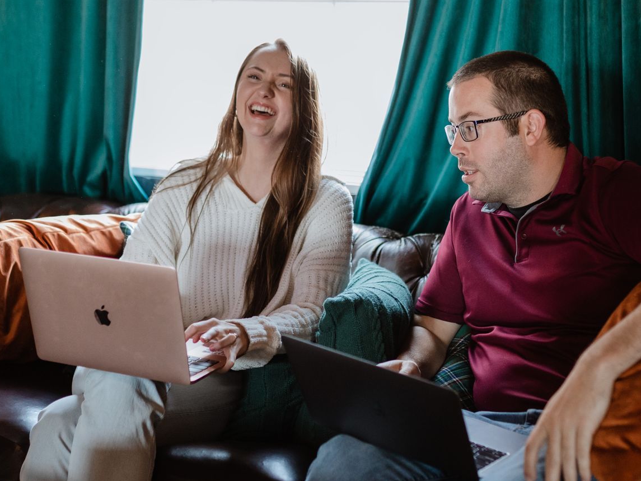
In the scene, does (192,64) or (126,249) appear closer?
(126,249)

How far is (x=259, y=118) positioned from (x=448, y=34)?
0.60 meters

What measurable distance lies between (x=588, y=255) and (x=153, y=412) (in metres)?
0.87

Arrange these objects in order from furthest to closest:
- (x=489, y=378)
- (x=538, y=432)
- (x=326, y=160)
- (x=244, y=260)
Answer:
(x=326, y=160) > (x=244, y=260) > (x=489, y=378) > (x=538, y=432)

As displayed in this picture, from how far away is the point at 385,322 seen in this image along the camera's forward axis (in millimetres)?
1719

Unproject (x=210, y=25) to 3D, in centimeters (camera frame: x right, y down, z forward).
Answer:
(-37, -71, 287)

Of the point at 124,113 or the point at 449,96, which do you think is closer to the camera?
the point at 449,96

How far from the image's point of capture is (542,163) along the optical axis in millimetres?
1686

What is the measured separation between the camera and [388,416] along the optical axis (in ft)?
4.36

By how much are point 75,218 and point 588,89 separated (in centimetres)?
140

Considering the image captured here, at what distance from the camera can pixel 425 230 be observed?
93.9 inches

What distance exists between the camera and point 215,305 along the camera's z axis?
1.99m

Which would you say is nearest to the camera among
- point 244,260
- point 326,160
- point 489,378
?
point 489,378

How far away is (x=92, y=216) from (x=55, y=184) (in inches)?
22.1

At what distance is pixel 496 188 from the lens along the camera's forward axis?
169 centimetres

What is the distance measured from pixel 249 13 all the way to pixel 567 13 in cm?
110

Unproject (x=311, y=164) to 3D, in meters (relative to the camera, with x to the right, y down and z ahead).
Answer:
(-0.02, -0.18, 2.05)

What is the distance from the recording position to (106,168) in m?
2.82

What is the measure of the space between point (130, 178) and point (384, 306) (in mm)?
1336

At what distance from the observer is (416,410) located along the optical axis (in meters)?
1.24

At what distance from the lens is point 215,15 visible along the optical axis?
2851 millimetres

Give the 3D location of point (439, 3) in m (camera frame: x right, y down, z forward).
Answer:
(0.32, -0.63, 2.28)
